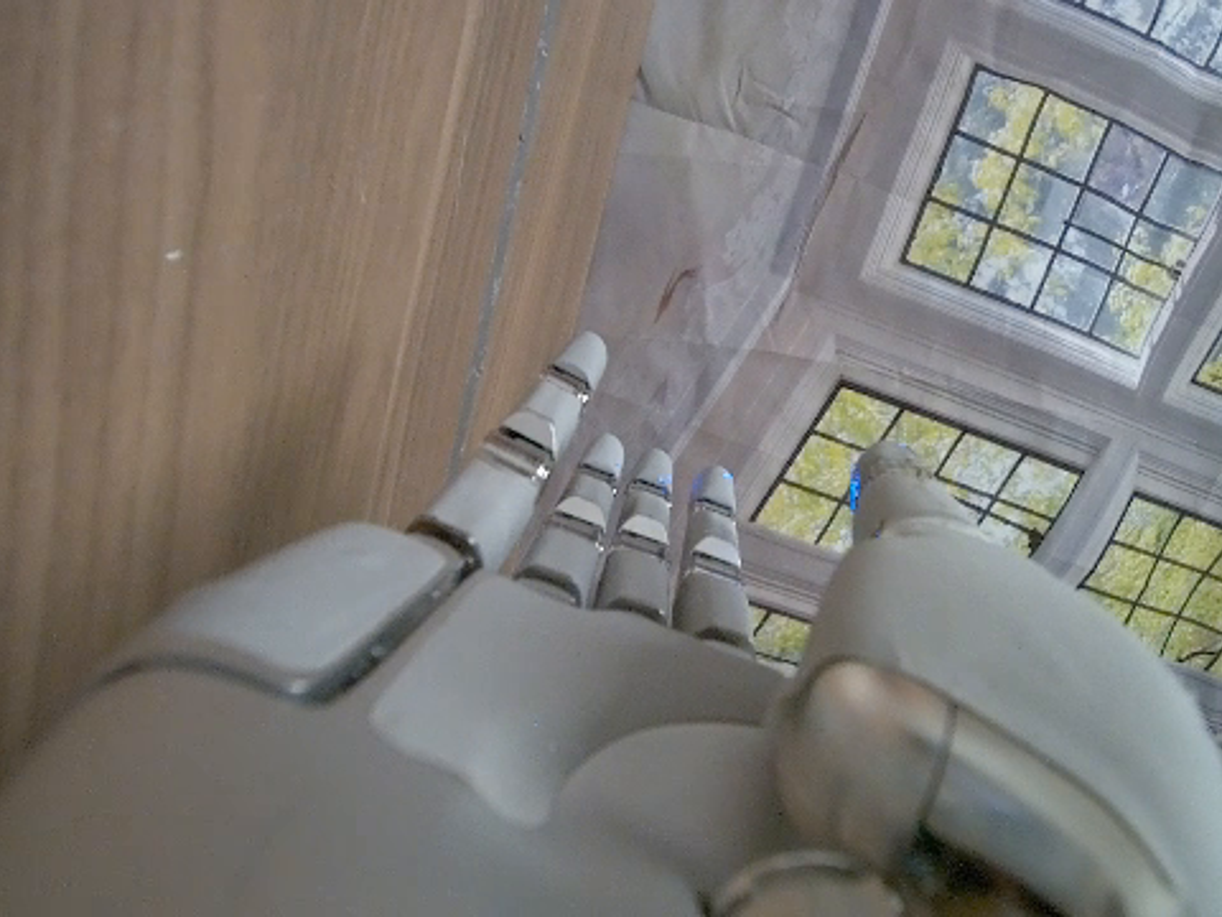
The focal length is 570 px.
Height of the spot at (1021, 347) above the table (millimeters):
430
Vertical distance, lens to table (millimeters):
113
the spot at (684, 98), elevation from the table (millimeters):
46
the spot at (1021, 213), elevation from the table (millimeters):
380
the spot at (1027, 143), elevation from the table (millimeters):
362
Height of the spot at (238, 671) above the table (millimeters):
80
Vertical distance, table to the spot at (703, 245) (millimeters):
100
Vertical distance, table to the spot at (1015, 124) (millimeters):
344
